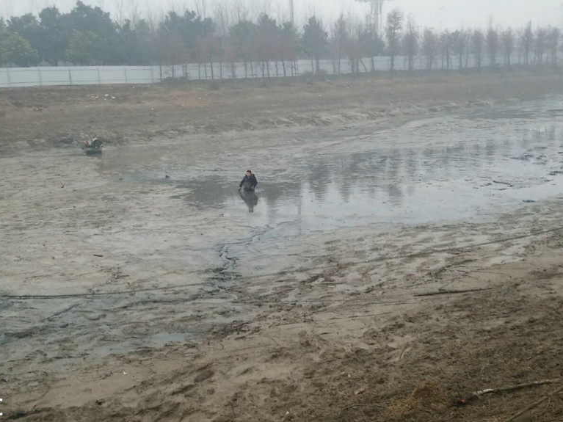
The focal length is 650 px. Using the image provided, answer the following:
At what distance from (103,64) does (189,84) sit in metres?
11.9

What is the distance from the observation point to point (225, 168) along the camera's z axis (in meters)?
24.0

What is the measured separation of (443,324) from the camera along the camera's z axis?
8.22 metres

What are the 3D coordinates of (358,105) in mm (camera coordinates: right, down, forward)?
(5130, -7037, 43033)

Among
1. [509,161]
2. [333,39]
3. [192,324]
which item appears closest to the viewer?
[192,324]

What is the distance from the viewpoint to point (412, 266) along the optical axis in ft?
37.2

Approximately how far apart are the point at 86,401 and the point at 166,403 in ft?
2.86

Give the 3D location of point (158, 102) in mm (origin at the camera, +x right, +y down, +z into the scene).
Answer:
(-7465, -6576, 39048)

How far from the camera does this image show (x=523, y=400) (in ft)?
19.5

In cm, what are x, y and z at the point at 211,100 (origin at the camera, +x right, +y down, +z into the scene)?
(-442, -697, 4088)

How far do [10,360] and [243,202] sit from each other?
1040 centimetres

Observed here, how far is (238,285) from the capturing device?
35.4 feet

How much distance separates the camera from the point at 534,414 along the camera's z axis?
564 cm

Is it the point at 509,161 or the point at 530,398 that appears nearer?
the point at 530,398

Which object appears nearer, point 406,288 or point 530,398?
point 530,398

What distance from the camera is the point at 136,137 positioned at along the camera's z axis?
1253 inches

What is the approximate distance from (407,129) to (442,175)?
47.4 ft

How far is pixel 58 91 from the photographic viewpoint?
38604mm

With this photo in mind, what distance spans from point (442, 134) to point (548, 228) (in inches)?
769

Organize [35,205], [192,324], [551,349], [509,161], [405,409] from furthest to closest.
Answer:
[509,161], [35,205], [192,324], [551,349], [405,409]

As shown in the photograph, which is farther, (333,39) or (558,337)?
(333,39)

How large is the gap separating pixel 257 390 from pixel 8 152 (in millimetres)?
24162

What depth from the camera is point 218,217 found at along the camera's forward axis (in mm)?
15928
